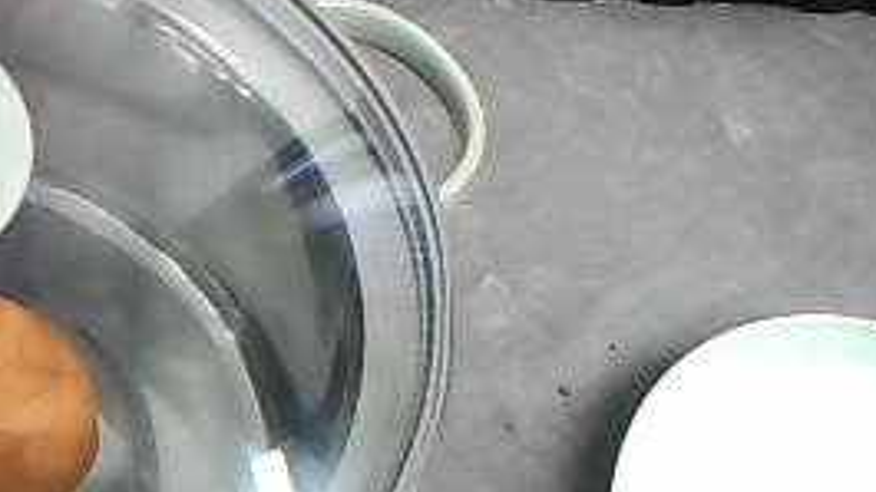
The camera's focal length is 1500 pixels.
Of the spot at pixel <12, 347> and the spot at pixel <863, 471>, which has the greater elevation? the spot at pixel <12, 347>
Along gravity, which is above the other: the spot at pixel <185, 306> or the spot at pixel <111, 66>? the spot at pixel <111, 66>
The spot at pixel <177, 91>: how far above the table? approximately 4.4 inches
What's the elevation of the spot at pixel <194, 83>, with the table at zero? approximately 4.6 inches
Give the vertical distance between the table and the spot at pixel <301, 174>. approximately 4.7 inches
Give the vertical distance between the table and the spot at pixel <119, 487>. approximately 1.4 inches
